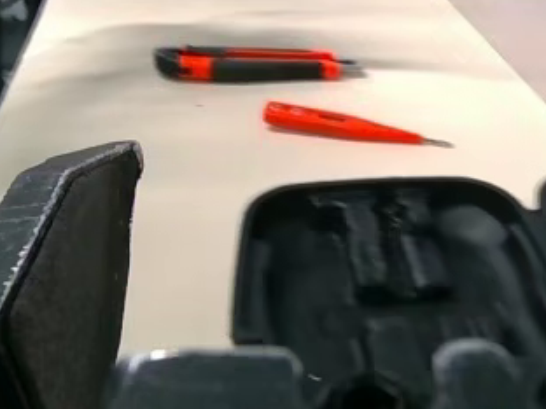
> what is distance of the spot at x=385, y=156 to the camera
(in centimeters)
42.7 cm
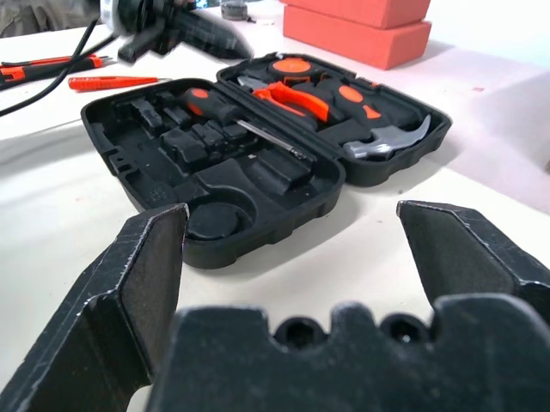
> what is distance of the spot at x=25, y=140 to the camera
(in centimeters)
31.7 cm
